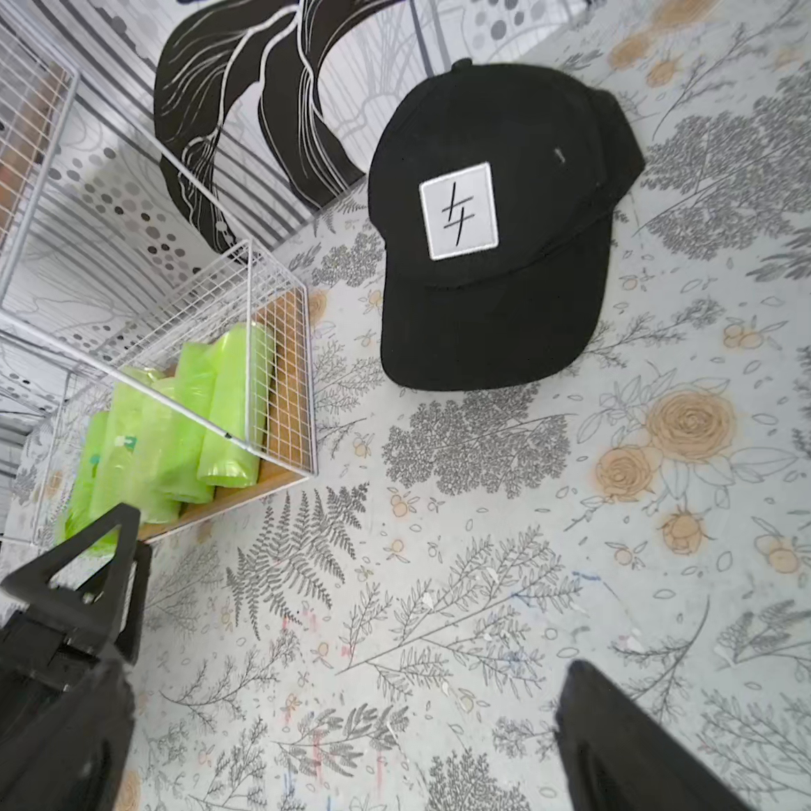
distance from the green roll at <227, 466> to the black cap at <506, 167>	29.0 cm
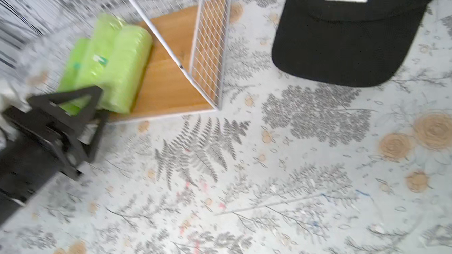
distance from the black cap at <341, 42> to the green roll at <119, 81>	32.4 cm
